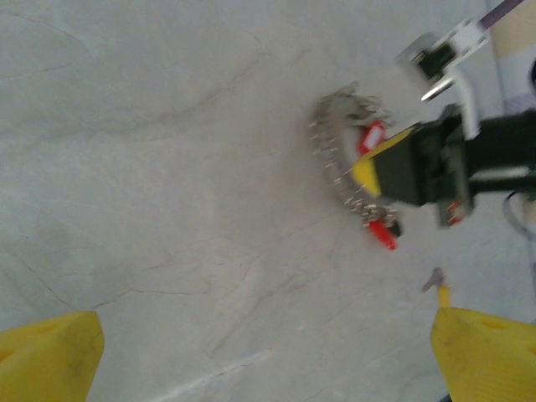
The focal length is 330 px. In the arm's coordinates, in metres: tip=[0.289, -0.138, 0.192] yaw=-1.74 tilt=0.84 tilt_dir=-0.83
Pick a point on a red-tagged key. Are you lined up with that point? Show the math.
Red-tagged key: pixel (374, 134)
Going straight down, the gripper lands at: (127, 287)
Gap right in the picture ~ 0.262 m
Gap up in the picture ~ 0.164 m
Picture right, in the arm's axes = (cos(yaw), sin(yaw)) = (cos(-1.74), sin(-1.74)) = (-0.168, -0.986)
Picture up, in the arm's axes = (-sin(yaw), cos(yaw)) = (0.986, -0.168)
Move = gap right * picture right + gap up * picture up = 0.262 * (-0.168, -0.986) + 0.164 * (0.986, -0.168) = (0.118, -0.286) m
New position = tip + move = (0.289, -0.138) + (0.118, -0.286) = (0.407, -0.424) m
Length of the move = sqrt(0.118**2 + (-0.286)**2) = 0.309 m
Lined up (within 0.02 m)? 0.309 >= 0.02, so no
